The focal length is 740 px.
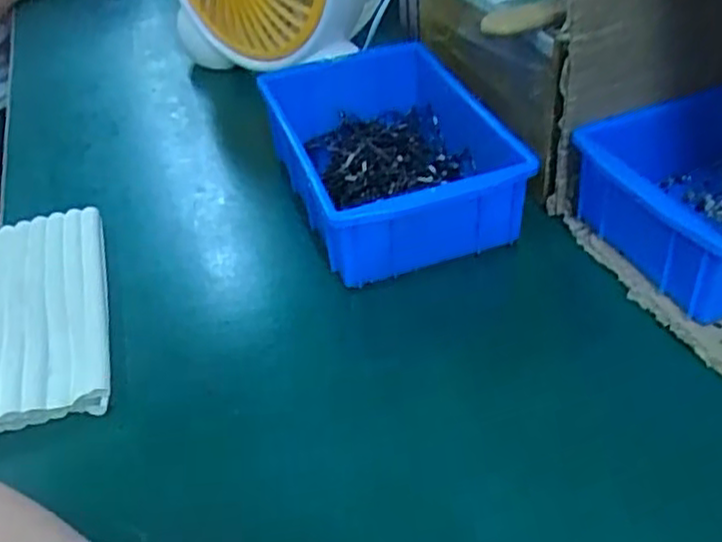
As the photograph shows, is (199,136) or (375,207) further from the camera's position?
(199,136)

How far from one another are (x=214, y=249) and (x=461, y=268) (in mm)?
168

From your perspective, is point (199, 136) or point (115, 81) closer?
point (199, 136)

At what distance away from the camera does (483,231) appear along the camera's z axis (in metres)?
0.461

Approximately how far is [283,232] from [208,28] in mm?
296

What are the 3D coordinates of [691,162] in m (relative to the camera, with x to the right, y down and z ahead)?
(0.226, -0.074, 0.508)

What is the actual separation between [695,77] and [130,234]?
0.395 metres

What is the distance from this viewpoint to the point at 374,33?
1.988 feet

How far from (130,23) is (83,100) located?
0.691 feet

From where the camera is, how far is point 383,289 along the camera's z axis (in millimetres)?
455

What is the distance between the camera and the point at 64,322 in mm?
460

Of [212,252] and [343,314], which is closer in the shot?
[343,314]

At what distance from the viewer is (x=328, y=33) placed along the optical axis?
0.597 metres

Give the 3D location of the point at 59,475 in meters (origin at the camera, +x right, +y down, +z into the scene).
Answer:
(-0.152, 0.103, 0.375)

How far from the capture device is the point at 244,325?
450 mm

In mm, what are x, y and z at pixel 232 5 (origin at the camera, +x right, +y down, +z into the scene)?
(-112, -231, 645)

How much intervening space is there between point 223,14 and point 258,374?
38.8 cm

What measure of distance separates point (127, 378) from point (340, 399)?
0.399 ft

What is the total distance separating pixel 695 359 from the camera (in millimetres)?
399

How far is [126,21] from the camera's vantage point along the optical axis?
2.853 ft

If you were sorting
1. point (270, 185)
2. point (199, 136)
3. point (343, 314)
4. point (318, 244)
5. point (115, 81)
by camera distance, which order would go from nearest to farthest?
point (343, 314) → point (318, 244) → point (270, 185) → point (199, 136) → point (115, 81)

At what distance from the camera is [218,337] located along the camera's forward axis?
44.6 cm

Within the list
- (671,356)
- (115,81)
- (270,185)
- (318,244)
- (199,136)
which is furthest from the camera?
(115,81)
